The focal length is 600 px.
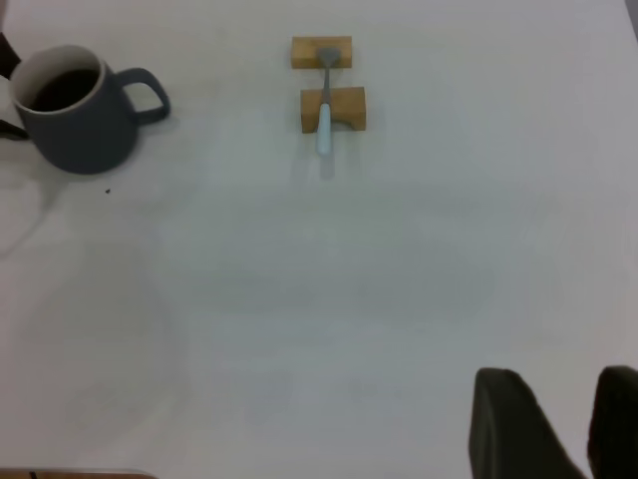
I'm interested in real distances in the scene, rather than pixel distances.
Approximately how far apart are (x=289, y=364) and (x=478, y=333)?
15.0 cm

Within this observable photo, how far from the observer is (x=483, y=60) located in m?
0.62

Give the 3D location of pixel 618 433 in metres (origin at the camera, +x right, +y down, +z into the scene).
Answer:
(0.059, 0.036, 0.118)

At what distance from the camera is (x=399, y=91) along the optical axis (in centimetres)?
60.2

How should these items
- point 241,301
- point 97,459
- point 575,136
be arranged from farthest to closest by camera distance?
point 575,136 → point 241,301 → point 97,459

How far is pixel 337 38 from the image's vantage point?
0.62 meters

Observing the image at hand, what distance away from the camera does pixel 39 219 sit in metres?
0.55

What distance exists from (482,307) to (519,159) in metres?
0.15

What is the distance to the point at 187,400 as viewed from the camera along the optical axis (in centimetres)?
46.2

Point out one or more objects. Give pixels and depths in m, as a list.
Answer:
- cup (81, 125): 0.505 m
- spoon (325, 115): 0.535 m

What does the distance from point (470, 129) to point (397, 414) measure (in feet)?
0.92

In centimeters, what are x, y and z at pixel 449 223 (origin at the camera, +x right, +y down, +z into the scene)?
(11.8, -1.9, 52.8)

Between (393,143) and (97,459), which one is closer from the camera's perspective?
(97,459)

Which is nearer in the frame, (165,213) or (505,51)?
(165,213)

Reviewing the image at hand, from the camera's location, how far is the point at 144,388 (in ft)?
1.53

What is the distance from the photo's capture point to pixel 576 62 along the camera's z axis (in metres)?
0.61

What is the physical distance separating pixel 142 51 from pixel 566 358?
1.650 ft

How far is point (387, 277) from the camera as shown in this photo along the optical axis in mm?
505
